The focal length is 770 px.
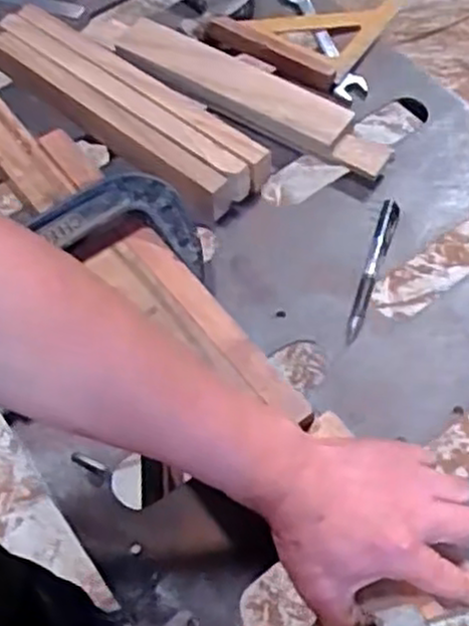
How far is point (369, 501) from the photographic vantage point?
458mm

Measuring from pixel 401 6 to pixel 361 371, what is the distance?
160.0 cm

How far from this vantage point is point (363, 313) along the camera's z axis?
24.13 inches

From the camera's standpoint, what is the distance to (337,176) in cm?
68.5

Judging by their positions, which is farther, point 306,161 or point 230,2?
point 230,2

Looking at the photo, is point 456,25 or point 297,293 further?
point 456,25

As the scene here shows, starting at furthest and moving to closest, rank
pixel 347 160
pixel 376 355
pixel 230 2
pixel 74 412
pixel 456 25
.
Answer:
1. pixel 456 25
2. pixel 230 2
3. pixel 347 160
4. pixel 376 355
5. pixel 74 412

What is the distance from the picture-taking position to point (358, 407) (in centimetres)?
57.1

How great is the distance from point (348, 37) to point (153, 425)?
1.676 ft

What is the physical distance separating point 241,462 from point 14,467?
1.047 metres

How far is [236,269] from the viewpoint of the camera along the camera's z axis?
2.111 ft

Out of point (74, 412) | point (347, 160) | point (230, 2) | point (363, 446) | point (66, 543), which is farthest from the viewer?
point (66, 543)

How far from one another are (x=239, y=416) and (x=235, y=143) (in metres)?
0.298

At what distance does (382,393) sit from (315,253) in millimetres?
135

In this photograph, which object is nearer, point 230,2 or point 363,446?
point 363,446

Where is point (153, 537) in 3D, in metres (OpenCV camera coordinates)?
(-0.056, 0.154, 0.537)

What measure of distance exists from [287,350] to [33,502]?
897 millimetres

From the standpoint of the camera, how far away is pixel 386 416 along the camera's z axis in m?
0.568

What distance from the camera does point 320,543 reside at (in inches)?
17.69

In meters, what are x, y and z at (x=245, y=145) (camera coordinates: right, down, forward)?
(0.010, -0.142, 0.655)

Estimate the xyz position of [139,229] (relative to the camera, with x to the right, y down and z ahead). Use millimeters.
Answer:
(-74, -65, 609)

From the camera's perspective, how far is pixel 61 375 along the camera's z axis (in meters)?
0.392

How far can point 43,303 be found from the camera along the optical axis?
37.4 cm
